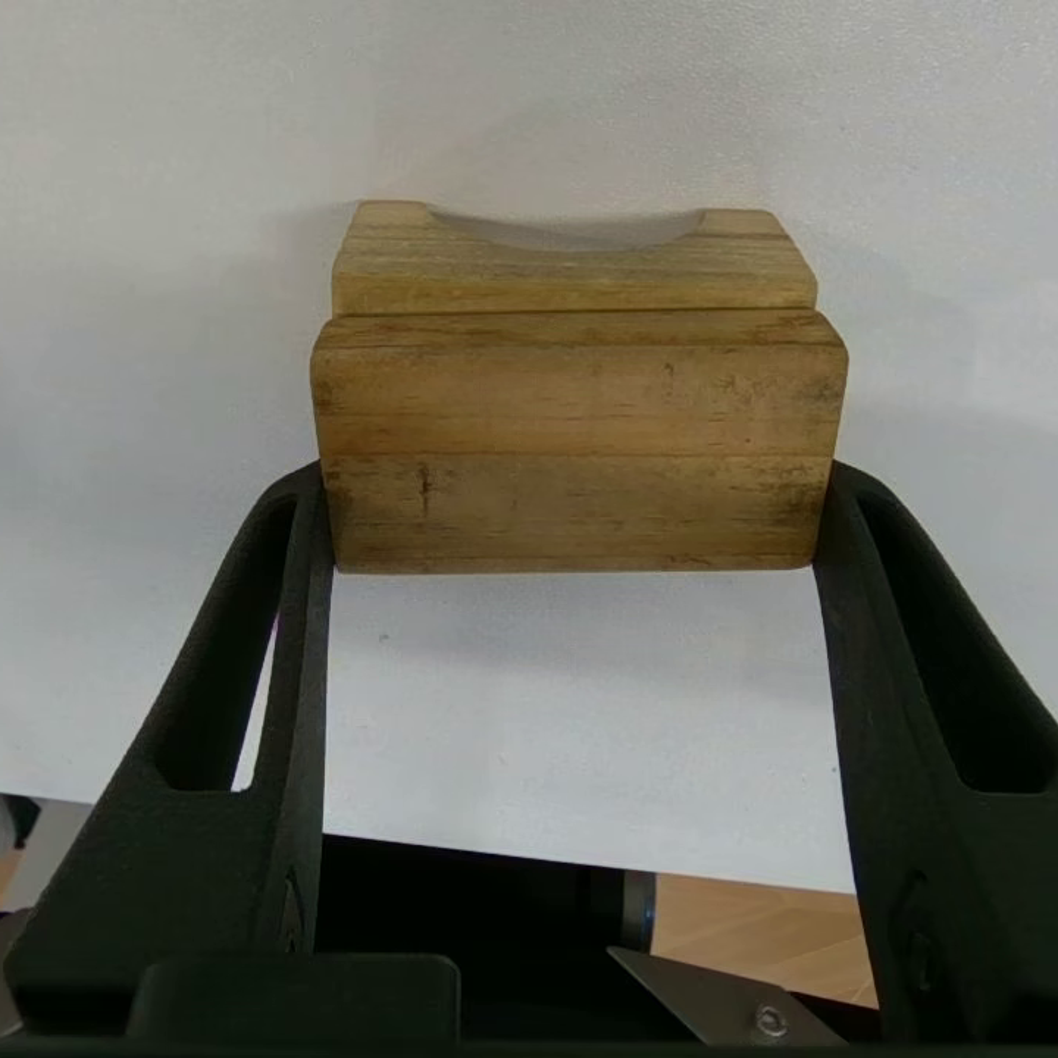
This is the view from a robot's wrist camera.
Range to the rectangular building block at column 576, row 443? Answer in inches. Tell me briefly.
It's 4.9 in away.
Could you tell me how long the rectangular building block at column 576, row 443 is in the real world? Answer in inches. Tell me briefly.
close to 2.6 in
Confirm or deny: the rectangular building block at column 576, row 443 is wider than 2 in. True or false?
false
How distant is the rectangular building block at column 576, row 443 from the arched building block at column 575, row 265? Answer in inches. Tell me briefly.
~1.0 in
